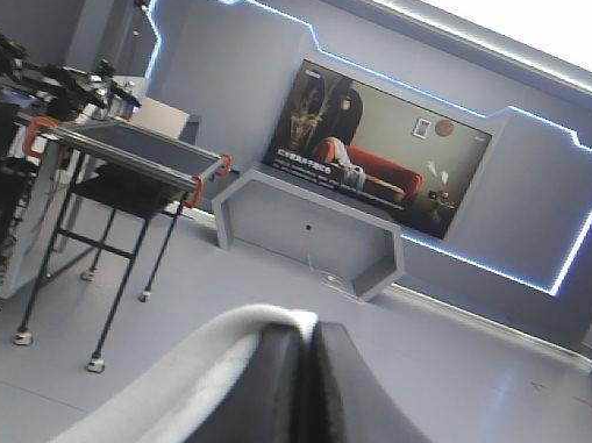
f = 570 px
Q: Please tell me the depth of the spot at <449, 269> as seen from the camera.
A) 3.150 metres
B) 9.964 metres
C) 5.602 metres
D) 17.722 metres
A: C)
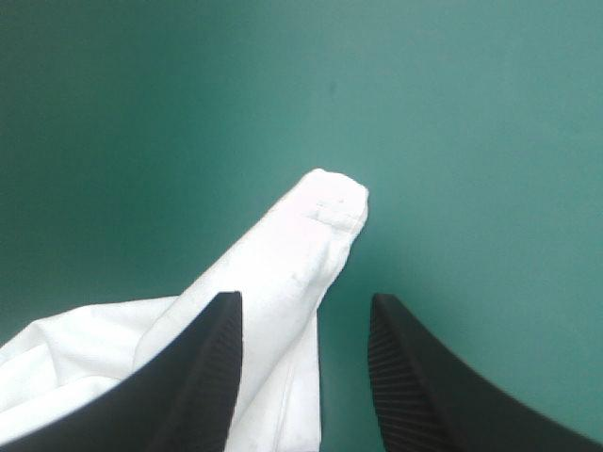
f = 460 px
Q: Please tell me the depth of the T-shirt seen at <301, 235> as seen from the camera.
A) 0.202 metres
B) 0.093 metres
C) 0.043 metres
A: A)
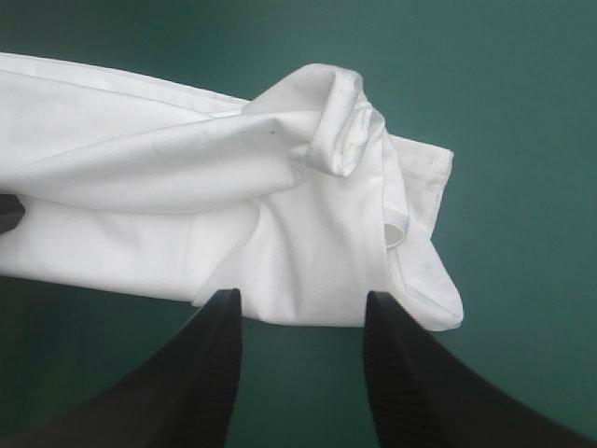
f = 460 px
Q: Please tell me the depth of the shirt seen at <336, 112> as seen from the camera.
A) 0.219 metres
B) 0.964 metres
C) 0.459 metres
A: A)
